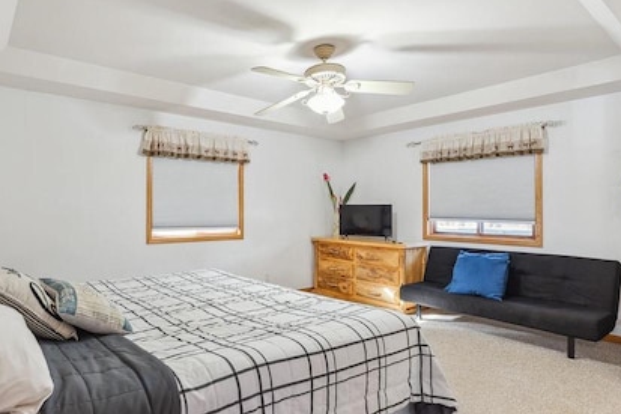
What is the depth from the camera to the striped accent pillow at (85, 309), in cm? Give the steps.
Edges: (39, 281), (131, 331)
Physical size parallel to the image plane ≈ 43.4 cm
Size in pixels = √((131 - 39)² + (331 - 281)²) = 105 px
Focal length ≈ 410 px
Depth = focal length × physical size / size in pixels = 410 × 43.4 / 105 = 169.5 cm
